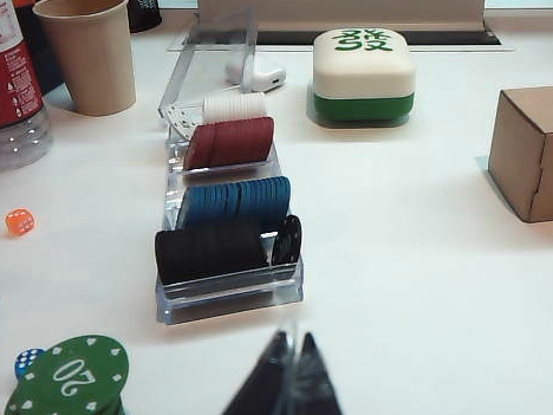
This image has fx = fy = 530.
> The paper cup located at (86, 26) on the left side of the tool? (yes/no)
yes
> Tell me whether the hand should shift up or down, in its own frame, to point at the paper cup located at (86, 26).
down
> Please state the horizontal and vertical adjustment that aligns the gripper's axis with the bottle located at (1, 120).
23.8 centimeters left, 9.5 centimeters down
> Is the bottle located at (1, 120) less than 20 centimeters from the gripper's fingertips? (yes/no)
no
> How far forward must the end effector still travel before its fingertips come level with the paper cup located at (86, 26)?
35.4 centimeters
